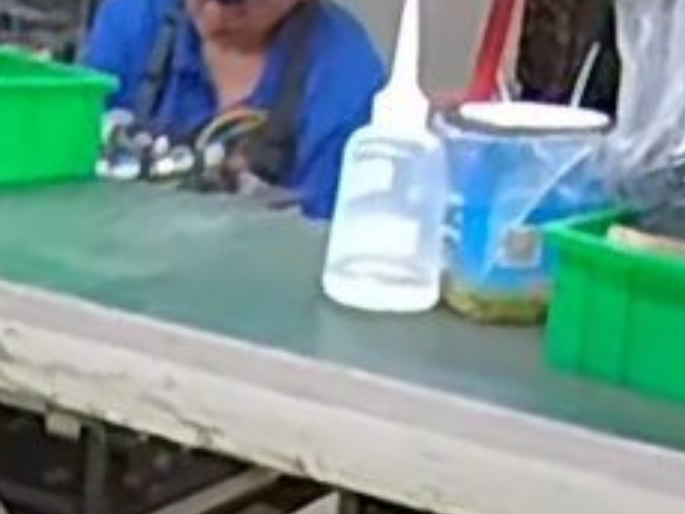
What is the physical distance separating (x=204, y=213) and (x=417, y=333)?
11.05 inches

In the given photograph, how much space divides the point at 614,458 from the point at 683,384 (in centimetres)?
7.6

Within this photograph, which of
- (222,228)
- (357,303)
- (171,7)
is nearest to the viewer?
(357,303)

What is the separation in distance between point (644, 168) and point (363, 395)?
203mm

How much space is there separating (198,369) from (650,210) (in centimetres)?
24.6

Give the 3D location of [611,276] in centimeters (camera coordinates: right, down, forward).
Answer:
(13.4, 1.0, 92.3)

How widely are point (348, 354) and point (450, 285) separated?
0.265 feet

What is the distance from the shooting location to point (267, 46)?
2.169 meters

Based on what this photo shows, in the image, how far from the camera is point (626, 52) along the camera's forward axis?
99.6 centimetres

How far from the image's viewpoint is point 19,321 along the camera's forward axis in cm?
99.6

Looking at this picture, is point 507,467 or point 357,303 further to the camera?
point 357,303

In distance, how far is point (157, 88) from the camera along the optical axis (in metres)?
2.241

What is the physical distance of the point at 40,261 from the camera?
1024 millimetres

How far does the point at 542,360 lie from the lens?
37.78 inches

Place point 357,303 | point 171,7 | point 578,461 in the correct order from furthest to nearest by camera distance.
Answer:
point 171,7
point 357,303
point 578,461

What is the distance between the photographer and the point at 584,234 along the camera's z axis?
93.4 centimetres

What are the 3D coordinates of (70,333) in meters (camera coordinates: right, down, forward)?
(-0.143, 0.040, 0.986)

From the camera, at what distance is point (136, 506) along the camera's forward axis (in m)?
1.722

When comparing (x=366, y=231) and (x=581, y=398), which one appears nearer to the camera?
(x=581, y=398)

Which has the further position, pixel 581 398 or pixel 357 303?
pixel 357 303

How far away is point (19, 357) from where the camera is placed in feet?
3.292

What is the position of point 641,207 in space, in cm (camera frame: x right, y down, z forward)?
(15.5, -2.6, 96.1)

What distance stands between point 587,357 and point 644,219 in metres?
0.081
